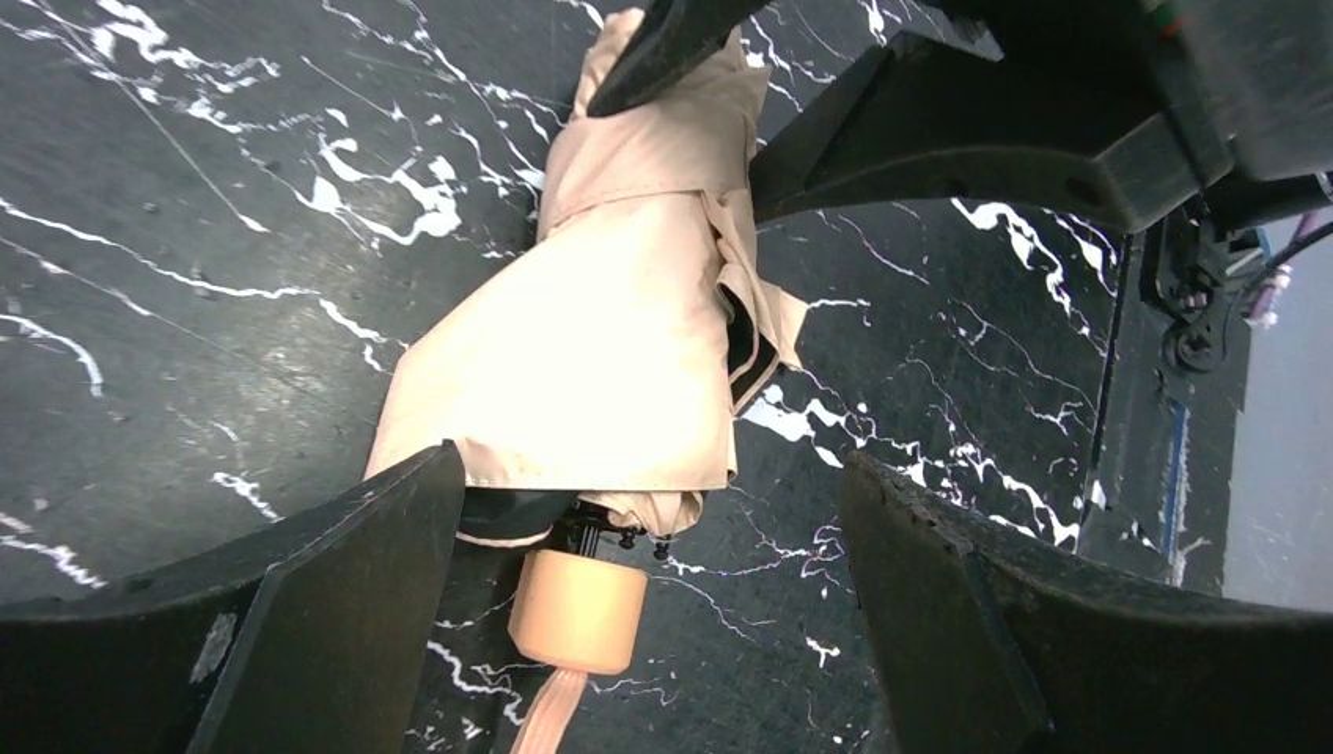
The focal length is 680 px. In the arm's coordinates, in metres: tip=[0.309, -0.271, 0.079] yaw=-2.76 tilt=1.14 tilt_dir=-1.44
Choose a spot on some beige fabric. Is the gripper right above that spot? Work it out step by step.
Beige fabric: pixel (566, 376)
Where the gripper would land: (632, 465)
Offset right in the picture ~ -0.015 m
Offset up in the picture ~ 0.020 m
Picture right, in the arm's axes = (cos(yaw), sin(yaw)) = (cos(-2.76), sin(-2.76)) = (-0.928, -0.372)
Picture up, in the arm's axes = (-sin(yaw), cos(yaw)) = (0.372, -0.928)
Move = offset right * picture right + offset up * picture up = -0.015 * (-0.928, -0.372) + 0.020 * (0.372, -0.928) = (0.021, -0.013) m
Goal = tip + move = (0.309, -0.271) + (0.021, -0.013) = (0.330, -0.284) m
Length of the move = sqrt(0.021**2 + (-0.013)**2) = 0.025 m
Lined up (within 0.02 m)? 0.025 >= 0.02, so no
